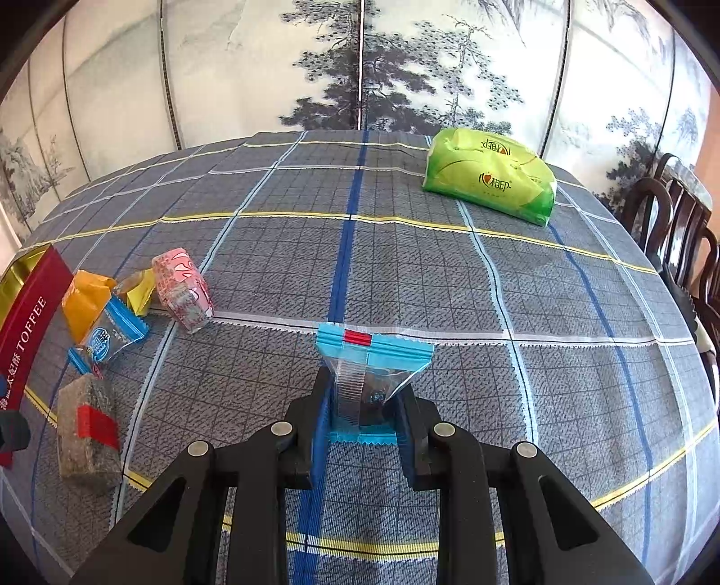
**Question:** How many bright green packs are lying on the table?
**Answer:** There is one bright green pack on the table.

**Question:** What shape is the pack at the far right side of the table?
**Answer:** Roughly rectangular, like a soft block

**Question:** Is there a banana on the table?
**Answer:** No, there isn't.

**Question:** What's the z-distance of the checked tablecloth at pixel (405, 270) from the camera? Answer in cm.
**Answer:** roughly 17.9 cm

